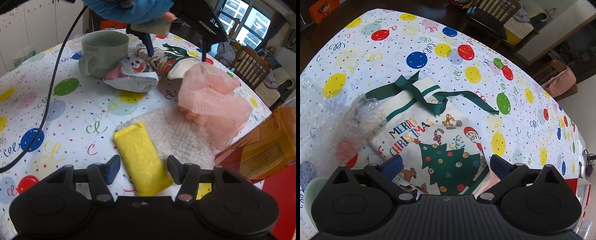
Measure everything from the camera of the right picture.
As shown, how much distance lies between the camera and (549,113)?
36.9 centimetres

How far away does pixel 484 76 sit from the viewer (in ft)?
0.939

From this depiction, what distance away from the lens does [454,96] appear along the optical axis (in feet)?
0.792

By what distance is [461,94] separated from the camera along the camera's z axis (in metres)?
0.249

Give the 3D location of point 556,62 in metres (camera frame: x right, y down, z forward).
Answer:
(0.677, -0.375, 0.589)

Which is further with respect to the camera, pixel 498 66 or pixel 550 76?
pixel 550 76

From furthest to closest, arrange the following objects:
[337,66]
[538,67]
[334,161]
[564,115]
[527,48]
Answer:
1. [538,67]
2. [527,48]
3. [564,115]
4. [337,66]
5. [334,161]

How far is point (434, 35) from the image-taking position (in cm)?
26.9

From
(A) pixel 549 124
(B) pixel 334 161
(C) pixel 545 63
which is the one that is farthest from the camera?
(C) pixel 545 63

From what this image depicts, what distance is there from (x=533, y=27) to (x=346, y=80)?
195.6 cm

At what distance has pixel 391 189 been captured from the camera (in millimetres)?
64

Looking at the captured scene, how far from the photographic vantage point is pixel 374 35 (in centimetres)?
21.7

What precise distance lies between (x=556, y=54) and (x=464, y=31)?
2.348 m

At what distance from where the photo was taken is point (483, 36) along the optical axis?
1.374 metres

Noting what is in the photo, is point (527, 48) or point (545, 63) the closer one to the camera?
point (527, 48)

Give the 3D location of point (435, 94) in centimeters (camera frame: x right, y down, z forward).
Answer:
(-1.8, -4.3, 20.8)

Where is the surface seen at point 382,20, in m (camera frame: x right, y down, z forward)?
(-0.150, -0.240, 0.232)

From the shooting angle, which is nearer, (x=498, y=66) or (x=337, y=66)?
(x=337, y=66)

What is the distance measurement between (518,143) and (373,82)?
12.14 inches

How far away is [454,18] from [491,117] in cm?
184.5

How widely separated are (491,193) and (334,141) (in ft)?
0.677

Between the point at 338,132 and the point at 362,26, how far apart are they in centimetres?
24.0

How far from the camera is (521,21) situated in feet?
3.462
